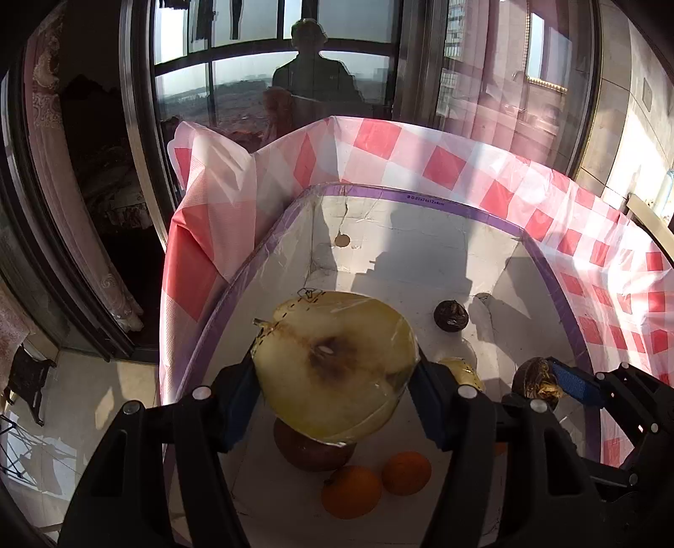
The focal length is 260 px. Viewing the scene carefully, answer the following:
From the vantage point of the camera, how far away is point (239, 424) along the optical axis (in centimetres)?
7.3

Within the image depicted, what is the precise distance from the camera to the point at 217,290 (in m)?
0.149

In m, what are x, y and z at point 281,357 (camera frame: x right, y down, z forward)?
(-0.020, 0.029, 0.092)

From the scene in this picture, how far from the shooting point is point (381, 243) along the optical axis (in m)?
0.297

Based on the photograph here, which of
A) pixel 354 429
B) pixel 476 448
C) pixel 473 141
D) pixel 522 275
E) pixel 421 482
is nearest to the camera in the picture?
pixel 476 448

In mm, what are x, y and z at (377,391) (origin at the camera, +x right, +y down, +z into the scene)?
(15, 40, 85)

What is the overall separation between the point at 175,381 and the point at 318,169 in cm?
28.7

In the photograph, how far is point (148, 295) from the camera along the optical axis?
1.111 m

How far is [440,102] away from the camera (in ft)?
1.200

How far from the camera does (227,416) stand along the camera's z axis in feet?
0.221

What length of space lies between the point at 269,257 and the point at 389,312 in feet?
0.384

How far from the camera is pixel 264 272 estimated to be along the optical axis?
0.191 metres

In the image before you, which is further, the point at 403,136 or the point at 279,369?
the point at 403,136

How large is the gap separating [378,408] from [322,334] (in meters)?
0.035

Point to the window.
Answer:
(260, 63)

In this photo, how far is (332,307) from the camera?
10.6 centimetres

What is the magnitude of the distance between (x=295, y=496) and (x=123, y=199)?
5.704 ft

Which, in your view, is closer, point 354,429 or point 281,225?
point 354,429
